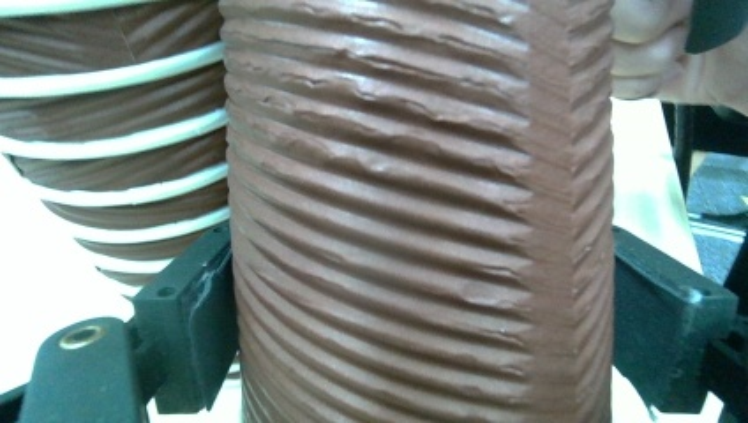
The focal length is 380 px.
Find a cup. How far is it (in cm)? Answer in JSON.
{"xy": [415, 219], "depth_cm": 5.2}
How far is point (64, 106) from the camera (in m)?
0.084
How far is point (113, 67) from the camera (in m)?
0.081
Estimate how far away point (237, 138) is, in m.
0.067
